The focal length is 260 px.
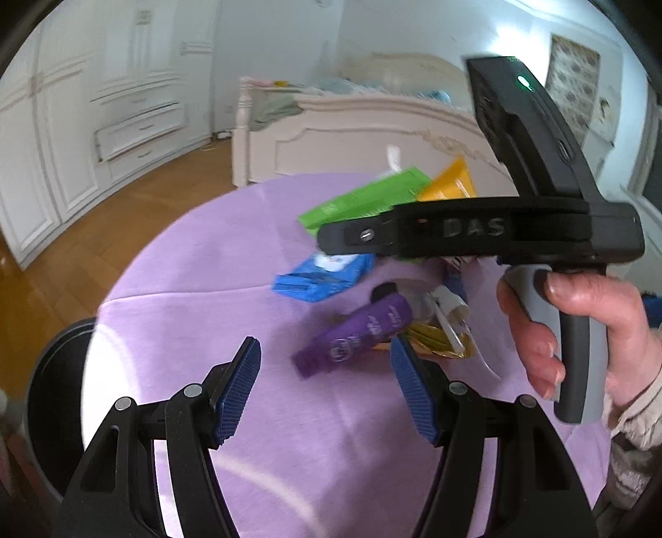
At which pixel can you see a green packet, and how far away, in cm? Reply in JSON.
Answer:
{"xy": [364, 198], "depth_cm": 25.6}

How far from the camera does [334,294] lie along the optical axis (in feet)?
0.64

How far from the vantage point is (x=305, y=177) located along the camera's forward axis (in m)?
0.34

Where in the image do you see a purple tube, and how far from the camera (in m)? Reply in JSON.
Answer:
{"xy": [355, 337], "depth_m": 0.146}

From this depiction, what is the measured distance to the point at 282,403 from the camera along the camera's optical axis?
13.1 cm

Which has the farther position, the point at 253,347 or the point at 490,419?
the point at 253,347

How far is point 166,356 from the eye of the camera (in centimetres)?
13.3

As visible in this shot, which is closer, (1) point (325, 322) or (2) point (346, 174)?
(1) point (325, 322)

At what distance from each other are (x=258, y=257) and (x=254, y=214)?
71 mm

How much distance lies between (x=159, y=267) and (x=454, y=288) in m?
0.27

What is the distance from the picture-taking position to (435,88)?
2047 mm

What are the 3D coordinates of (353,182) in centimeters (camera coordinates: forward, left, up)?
(35.0, -4.0, 13.4)

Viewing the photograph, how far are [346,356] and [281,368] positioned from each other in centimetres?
4.0

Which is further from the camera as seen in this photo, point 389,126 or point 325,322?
point 389,126

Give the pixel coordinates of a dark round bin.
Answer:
(57, 397)

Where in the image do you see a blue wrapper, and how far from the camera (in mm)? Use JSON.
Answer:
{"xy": [326, 277], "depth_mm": 191}

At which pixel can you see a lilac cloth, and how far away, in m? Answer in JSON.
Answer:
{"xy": [186, 298], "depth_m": 0.169}

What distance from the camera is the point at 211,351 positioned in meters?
0.14

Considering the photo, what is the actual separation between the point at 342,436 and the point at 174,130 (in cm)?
248.6

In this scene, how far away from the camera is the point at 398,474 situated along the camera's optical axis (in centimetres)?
10.5

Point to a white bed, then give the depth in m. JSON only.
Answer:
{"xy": [364, 132], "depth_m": 0.937}

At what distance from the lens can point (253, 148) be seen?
110.8 cm

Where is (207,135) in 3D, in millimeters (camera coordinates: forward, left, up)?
(2142, 1221, 1441)
